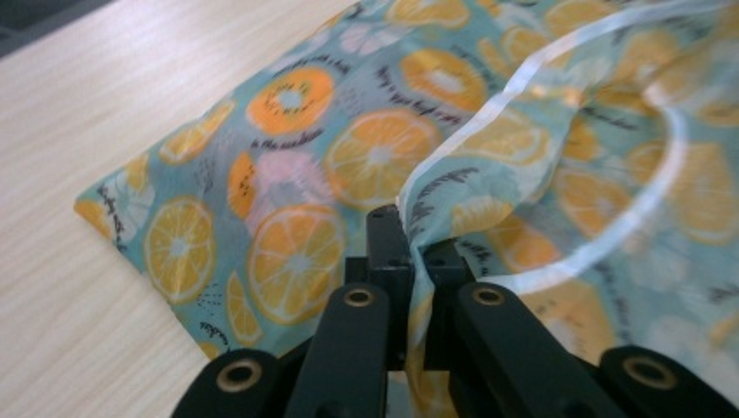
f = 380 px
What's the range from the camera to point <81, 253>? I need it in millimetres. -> approx. 220 millimetres
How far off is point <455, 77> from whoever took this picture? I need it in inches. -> approx. 7.4 inches
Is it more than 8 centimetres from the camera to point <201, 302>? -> yes
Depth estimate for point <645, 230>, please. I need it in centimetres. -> approx. 16.6 centimetres
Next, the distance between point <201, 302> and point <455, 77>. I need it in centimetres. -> approx. 16.8 centimetres
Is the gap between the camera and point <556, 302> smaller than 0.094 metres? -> no
